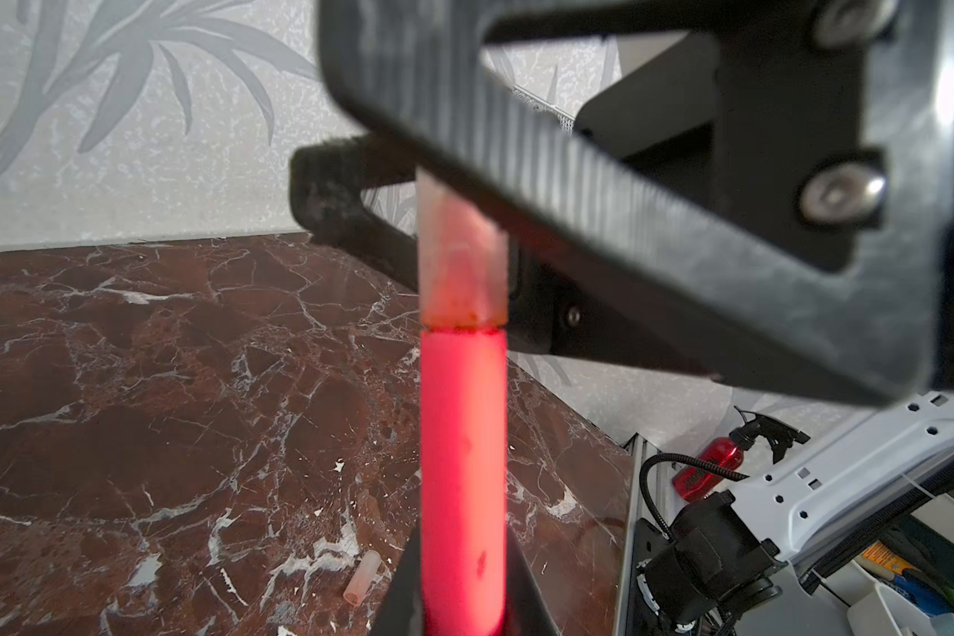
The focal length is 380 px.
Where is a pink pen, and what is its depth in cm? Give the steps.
Location: (476, 374)
Endpoints: (421, 422), (505, 421)
Size in the image = sqrt((505 - 421)^2 + (422 - 421)^2) = 84 px
Actual size: about 1.4 cm
Distance = focal length * actual size / size in the image = 380 * 1.4 / 84 = 6.3 cm
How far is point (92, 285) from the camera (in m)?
0.410
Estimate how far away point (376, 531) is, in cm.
35.2
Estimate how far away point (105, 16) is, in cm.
39.1
